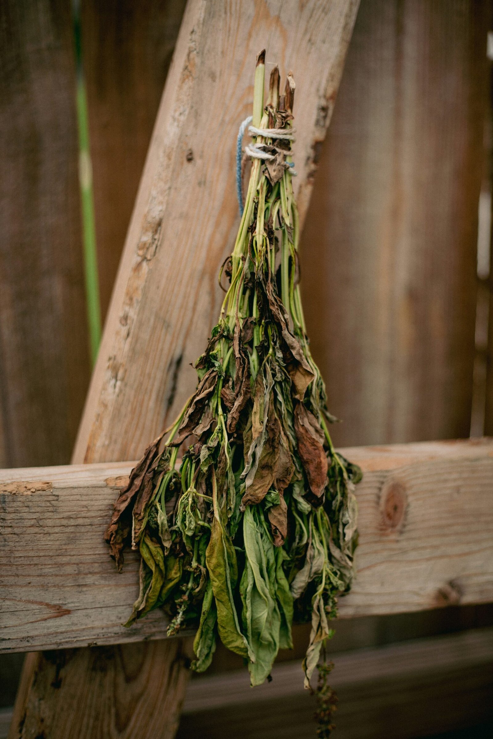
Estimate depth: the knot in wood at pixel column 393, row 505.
around 12.8 inches
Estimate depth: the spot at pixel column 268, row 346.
around 10.3 inches
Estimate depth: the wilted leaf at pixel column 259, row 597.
around 10.1 inches
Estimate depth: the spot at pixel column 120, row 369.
around 11.6 inches
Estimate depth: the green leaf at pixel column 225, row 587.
around 10.0 inches
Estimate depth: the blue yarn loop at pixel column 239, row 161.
around 11.1 inches
